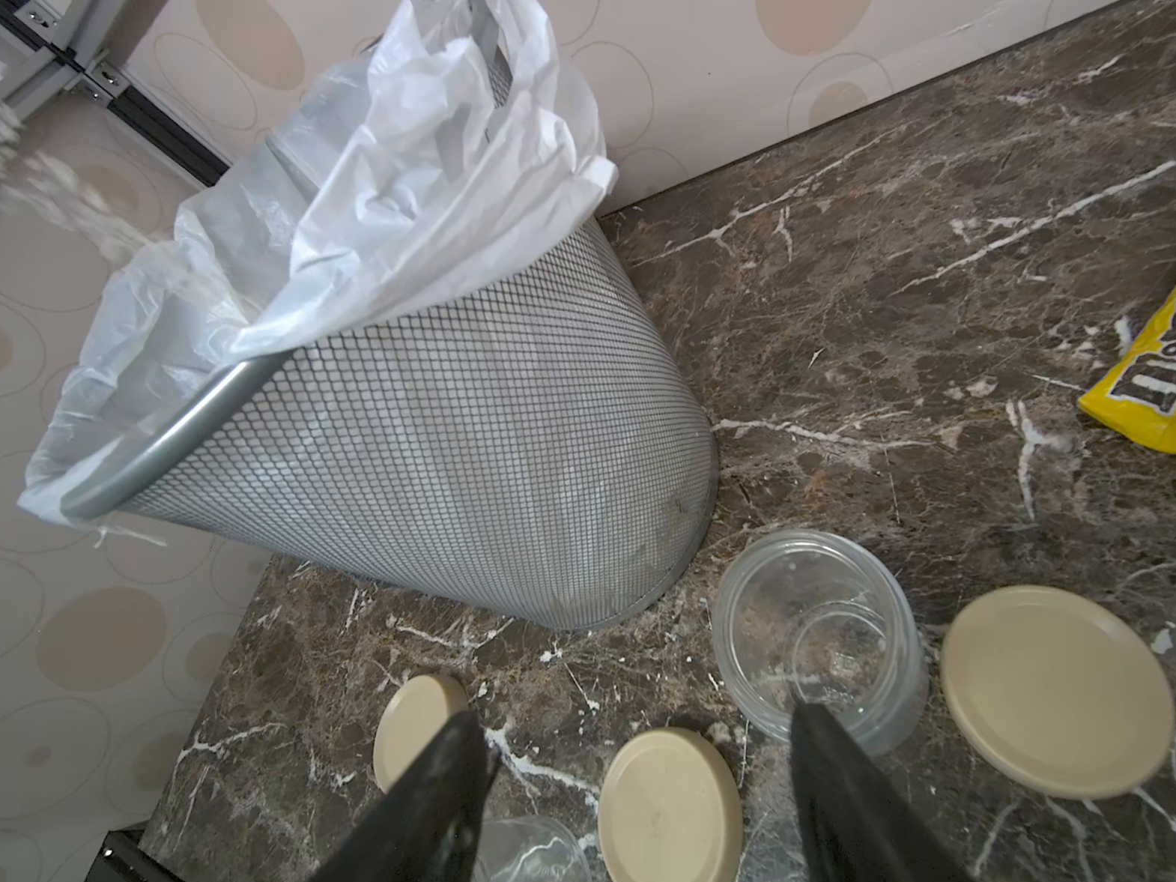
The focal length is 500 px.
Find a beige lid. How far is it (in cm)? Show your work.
Pixel: (667, 791)
Endpoints: (598, 813), (741, 813)
Apparent span = 741 - 598 = 143 px
True span ≈ 8.3 cm
Distance from the camera = focal length × true span / apparent span = 500 × 8.3 / 143 = 29.0 cm
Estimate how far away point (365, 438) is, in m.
0.18
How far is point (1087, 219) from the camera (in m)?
0.33
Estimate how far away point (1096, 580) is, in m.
0.25
